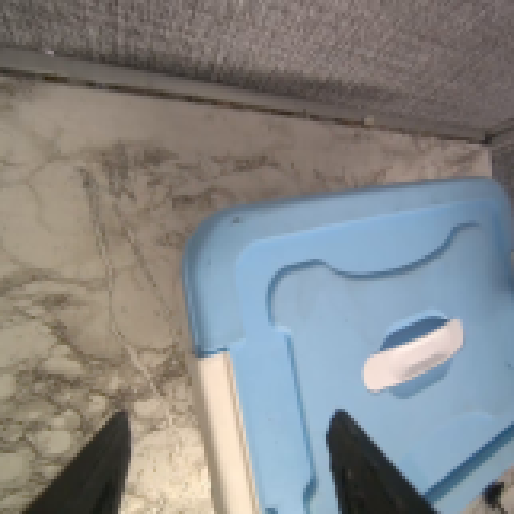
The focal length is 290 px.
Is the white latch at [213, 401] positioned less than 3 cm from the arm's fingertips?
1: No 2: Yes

1

